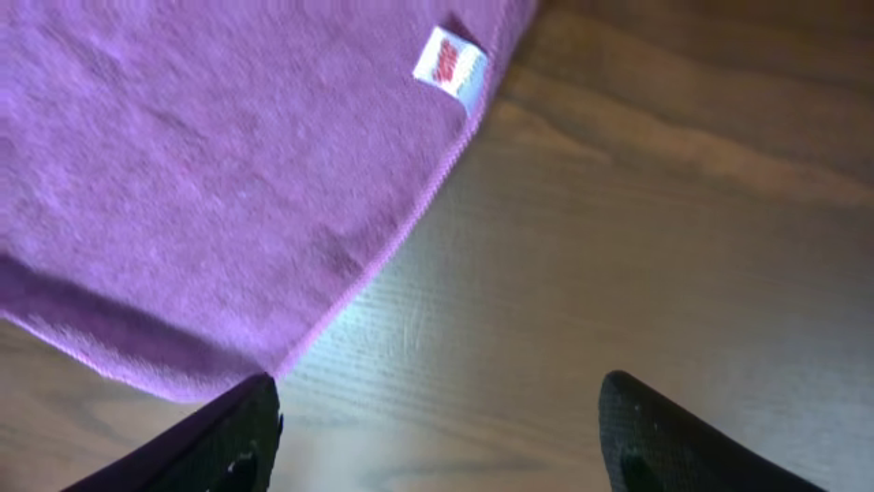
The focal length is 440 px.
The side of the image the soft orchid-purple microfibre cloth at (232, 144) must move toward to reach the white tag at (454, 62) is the right.
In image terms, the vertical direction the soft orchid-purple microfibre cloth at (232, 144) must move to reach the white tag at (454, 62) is up.
